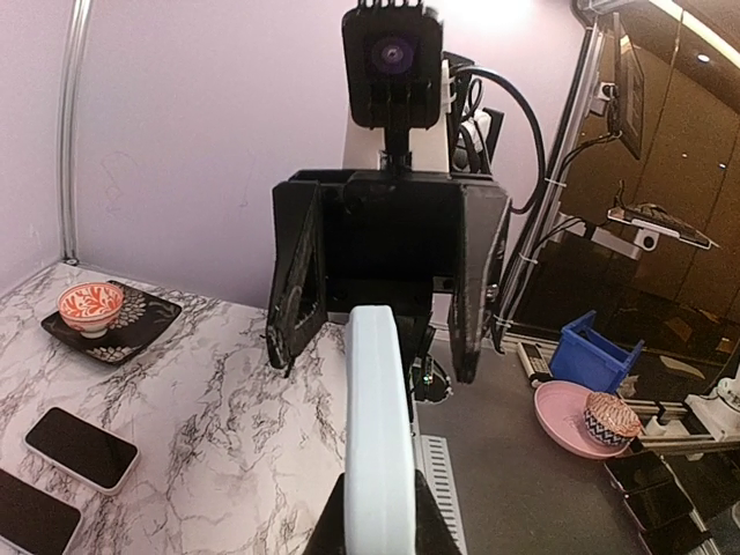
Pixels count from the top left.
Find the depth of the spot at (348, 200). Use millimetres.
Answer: 169 millimetres
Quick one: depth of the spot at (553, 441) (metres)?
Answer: 0.561 metres
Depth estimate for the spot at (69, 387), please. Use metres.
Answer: 0.412 metres
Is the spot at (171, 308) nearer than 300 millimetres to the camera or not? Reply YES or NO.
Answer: NO
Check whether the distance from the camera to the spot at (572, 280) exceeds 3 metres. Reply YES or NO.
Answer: NO
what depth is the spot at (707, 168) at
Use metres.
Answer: 2.219 metres
